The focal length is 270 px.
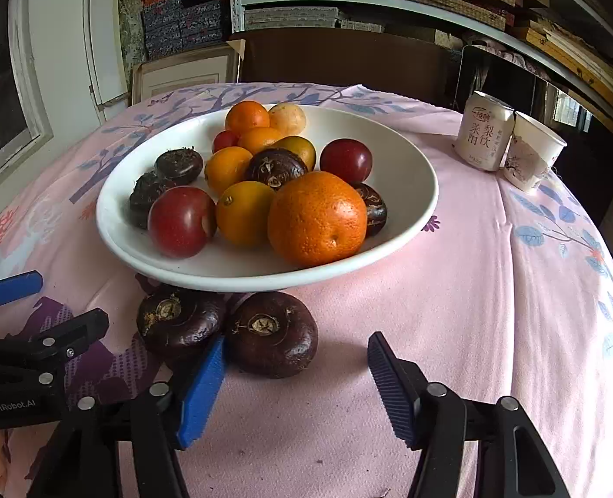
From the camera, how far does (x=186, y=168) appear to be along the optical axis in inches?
7.56

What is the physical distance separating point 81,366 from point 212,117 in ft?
0.878

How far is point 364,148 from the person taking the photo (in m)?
0.182

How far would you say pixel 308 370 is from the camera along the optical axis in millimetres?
116

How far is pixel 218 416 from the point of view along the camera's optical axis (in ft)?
0.322

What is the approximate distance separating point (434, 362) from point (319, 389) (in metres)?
0.060

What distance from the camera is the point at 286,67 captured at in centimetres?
91.9

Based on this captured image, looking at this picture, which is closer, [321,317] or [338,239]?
[338,239]

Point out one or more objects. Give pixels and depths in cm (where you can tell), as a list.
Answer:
- white oval plate [254,277]
- drink can [485,131]: 23.2 cm
- dark chair [341,60]: 85.2 cm
- paper cup [533,151]

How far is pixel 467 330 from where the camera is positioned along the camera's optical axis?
0.418ft

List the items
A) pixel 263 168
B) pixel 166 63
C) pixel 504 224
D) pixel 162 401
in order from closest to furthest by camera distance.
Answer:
pixel 162 401 < pixel 263 168 < pixel 504 224 < pixel 166 63

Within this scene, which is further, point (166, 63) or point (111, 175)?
point (166, 63)

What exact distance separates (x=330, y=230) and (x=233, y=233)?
53 mm

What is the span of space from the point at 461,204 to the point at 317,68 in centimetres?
97.4

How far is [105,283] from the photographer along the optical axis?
14.4 centimetres

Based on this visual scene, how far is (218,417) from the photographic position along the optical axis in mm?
97

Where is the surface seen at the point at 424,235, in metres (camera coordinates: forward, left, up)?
(0.179, -0.084, 0.010)

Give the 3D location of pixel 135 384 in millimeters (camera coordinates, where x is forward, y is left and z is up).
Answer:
(103, 87, -67)
